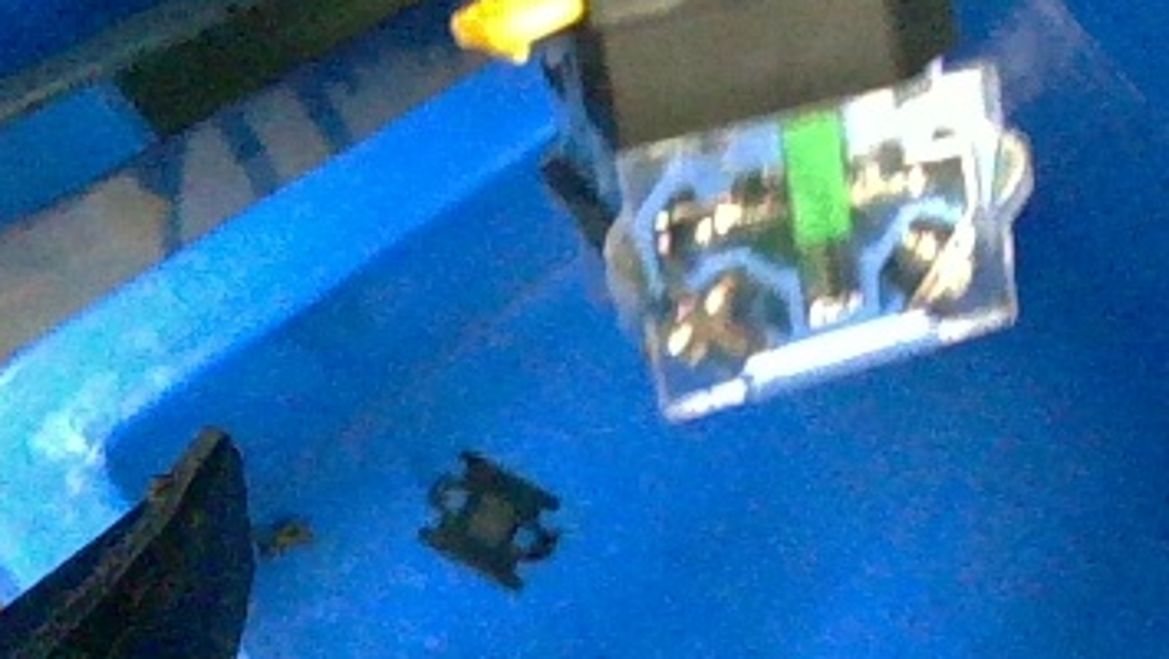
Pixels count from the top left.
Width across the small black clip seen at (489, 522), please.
3.8 cm

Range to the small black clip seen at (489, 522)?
Somewhere near 35.6 cm.

